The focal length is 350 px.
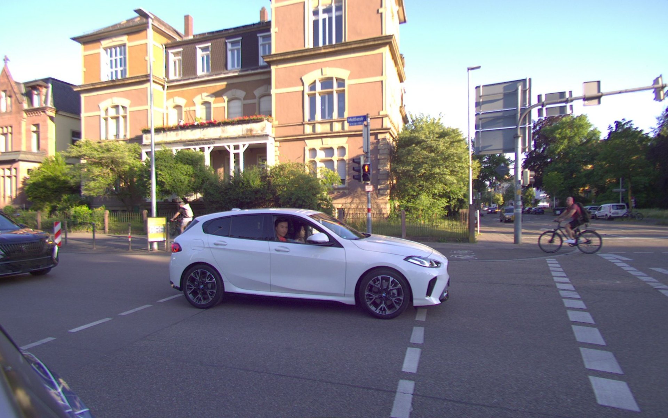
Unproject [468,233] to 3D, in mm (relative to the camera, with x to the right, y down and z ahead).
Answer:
(5957, 1086, 14798)

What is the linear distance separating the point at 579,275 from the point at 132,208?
26349 millimetres

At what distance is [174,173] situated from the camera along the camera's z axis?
62.4 feet

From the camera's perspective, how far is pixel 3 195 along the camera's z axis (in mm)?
29388

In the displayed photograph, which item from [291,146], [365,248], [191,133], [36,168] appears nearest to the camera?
[365,248]

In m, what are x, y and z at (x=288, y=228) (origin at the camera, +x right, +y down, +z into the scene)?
(-0.74, 0.36, 6.31)

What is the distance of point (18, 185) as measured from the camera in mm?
28612

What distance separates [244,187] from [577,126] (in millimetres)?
71819

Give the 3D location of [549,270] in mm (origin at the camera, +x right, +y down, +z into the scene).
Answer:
(5033, 1401, 7930)

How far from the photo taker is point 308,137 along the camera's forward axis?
2121cm

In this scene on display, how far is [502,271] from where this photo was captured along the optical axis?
7.88 meters

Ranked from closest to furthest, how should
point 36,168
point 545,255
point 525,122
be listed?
point 545,255 < point 525,122 < point 36,168

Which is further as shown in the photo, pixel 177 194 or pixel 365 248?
pixel 177 194

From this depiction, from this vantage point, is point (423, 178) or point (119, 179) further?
point (119, 179)

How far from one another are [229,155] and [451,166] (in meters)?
15.1

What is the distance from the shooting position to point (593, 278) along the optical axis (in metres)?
6.92

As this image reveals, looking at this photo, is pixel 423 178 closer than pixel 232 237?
No

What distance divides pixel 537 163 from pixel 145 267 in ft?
266

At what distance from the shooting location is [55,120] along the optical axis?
102 feet

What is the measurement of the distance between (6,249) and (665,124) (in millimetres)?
86064

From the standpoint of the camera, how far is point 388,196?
20.0 metres

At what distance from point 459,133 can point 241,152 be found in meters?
13.1

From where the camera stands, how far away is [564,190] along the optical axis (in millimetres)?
66330
